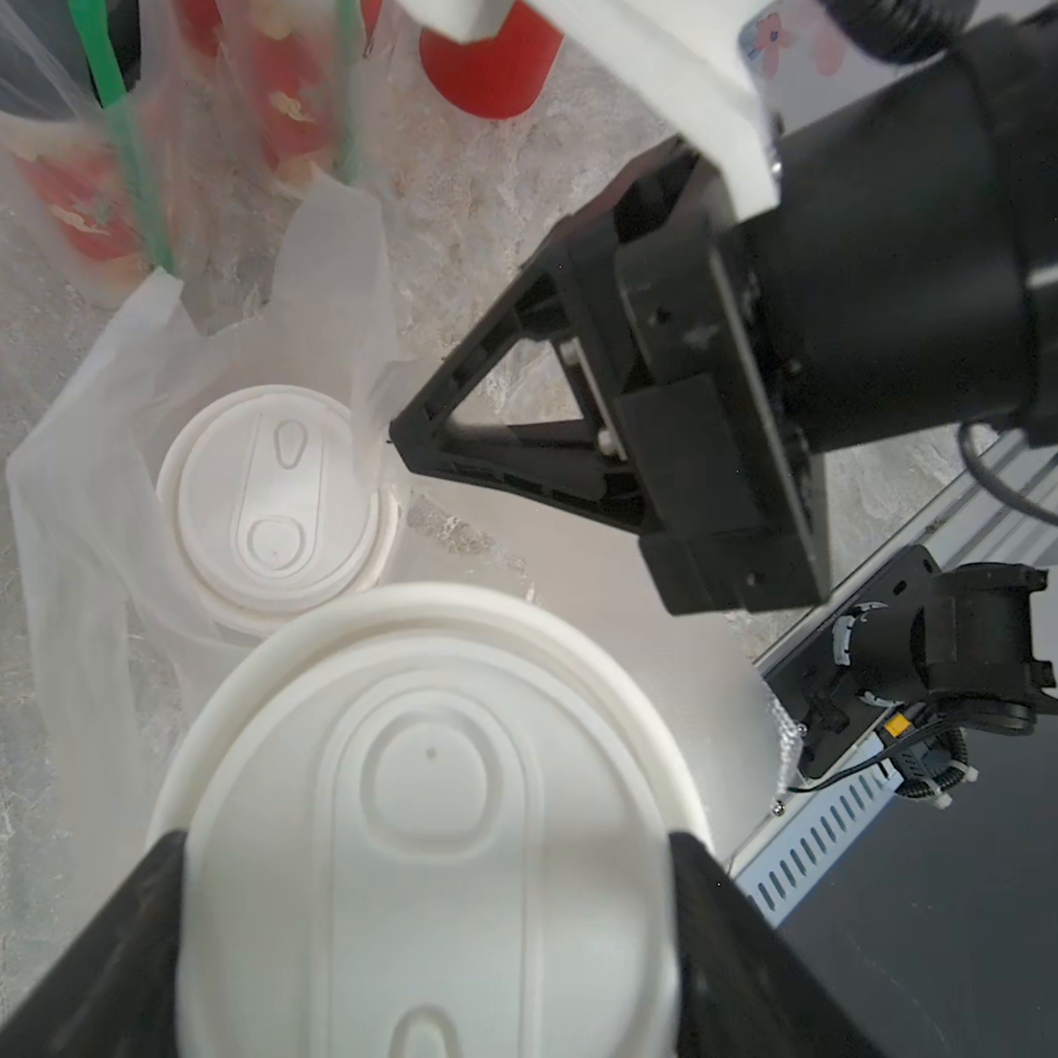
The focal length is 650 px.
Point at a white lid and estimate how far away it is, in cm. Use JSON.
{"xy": [430, 791], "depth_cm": 9.2}
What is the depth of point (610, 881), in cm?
9.0
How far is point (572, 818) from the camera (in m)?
0.09
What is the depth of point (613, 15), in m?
0.10
